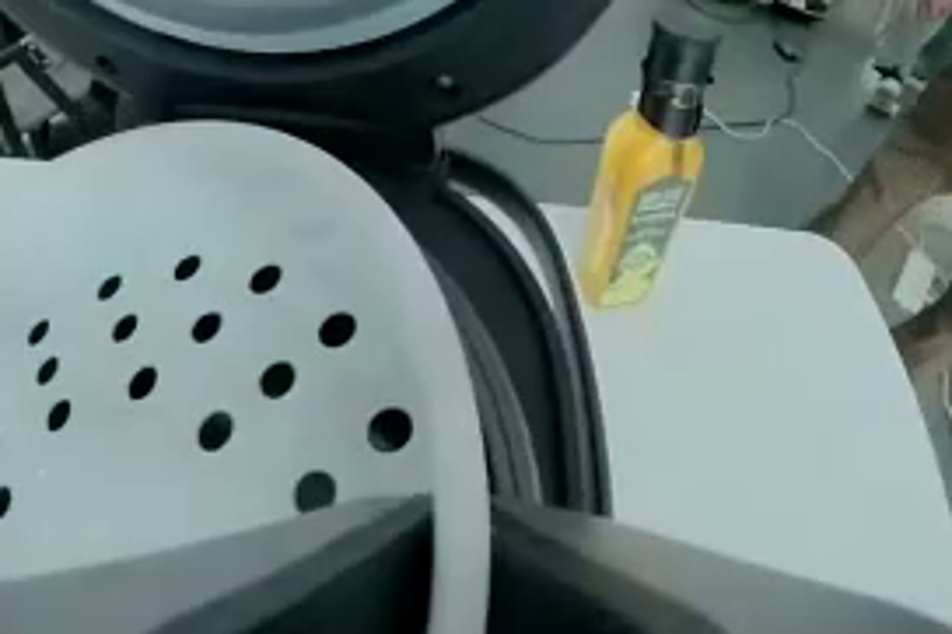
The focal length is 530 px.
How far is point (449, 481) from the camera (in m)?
0.101
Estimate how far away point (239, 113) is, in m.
0.189
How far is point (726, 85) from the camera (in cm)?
188.7
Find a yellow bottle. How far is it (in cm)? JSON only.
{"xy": [652, 155], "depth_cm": 27.3}
